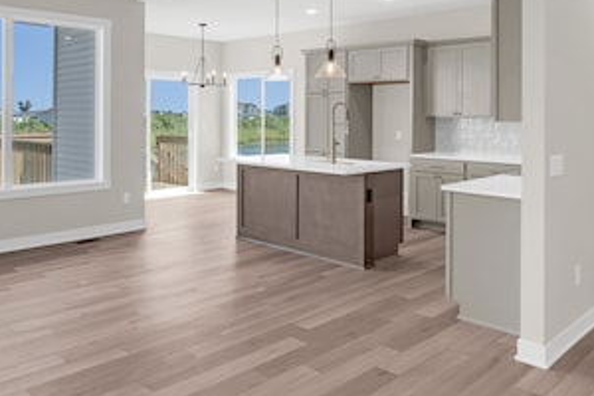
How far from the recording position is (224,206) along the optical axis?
28.0ft

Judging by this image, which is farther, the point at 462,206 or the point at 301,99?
the point at 301,99

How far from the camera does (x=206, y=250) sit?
5802 mm

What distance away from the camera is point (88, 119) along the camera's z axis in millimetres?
6096

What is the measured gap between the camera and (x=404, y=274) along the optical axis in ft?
17.1

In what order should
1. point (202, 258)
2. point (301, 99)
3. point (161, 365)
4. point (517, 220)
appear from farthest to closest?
point (301, 99)
point (202, 258)
point (517, 220)
point (161, 365)

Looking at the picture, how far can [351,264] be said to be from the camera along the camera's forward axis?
538cm

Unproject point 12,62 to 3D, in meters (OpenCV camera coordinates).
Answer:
(-2.87, -1.36, 5.35)

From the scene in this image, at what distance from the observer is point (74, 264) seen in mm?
5079

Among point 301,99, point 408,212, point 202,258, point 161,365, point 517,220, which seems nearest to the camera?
point 161,365

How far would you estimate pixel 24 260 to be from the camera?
5.16 metres

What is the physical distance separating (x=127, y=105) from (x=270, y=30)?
365cm

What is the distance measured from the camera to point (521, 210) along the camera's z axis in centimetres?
353

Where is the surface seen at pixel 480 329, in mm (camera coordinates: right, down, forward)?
(1125, 802, 3979)

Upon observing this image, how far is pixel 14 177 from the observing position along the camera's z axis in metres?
5.48

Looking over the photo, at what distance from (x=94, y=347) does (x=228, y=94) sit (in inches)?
296

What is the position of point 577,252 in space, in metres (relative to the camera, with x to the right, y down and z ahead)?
(1.66, 0.30, 3.82)

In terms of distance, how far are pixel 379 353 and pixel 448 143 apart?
5009 millimetres

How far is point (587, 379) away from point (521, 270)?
61cm

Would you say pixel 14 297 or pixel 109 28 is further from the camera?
pixel 109 28

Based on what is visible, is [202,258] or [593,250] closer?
[593,250]

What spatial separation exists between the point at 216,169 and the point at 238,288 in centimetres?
615

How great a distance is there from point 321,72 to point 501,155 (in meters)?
2.93
